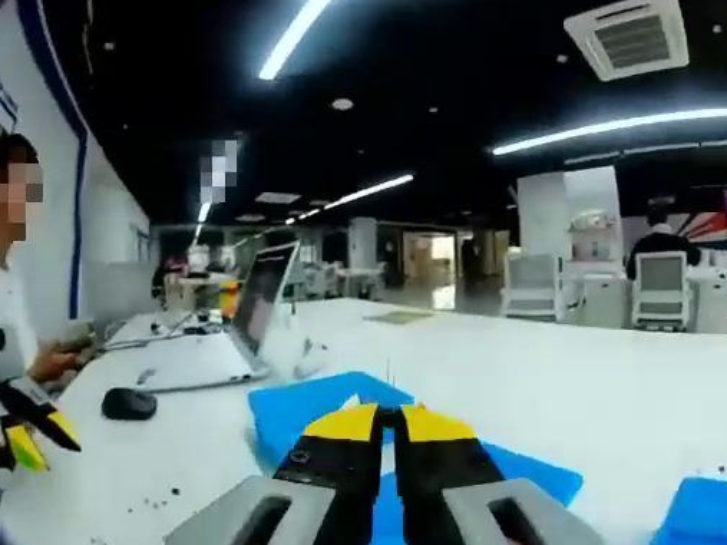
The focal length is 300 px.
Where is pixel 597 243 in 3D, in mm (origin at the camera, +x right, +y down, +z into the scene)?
(2726, -328, 2771)

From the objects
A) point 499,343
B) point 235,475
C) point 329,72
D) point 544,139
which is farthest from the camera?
point 544,139

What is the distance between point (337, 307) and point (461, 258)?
3.283m

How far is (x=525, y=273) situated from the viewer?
2.177m

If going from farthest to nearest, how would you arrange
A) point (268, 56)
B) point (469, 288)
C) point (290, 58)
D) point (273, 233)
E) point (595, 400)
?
point (273, 233), point (469, 288), point (290, 58), point (268, 56), point (595, 400)

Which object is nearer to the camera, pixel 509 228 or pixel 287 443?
pixel 287 443

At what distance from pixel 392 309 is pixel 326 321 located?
0.348 metres

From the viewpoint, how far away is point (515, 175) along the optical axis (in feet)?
13.934

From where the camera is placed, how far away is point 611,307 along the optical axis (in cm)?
204.7

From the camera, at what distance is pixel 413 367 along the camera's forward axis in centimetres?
56.4

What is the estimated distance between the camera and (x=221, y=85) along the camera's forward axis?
2.330 meters

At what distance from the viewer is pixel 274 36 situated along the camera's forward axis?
5.814 ft

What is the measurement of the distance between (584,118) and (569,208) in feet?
3.944

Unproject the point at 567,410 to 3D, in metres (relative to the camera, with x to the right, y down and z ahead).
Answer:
(0.267, 0.189, 0.307)

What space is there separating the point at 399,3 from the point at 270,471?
2.348 m

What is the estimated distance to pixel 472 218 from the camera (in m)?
4.304

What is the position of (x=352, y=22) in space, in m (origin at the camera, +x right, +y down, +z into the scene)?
(-0.126, -1.815, 1.651)

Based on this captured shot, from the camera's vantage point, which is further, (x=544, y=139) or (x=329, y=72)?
(x=544, y=139)

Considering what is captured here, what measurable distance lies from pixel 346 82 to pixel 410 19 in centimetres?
101.2

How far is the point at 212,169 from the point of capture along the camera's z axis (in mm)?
4293

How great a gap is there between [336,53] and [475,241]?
10.690 feet

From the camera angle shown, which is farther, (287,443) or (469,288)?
(469,288)

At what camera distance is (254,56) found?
1988 mm
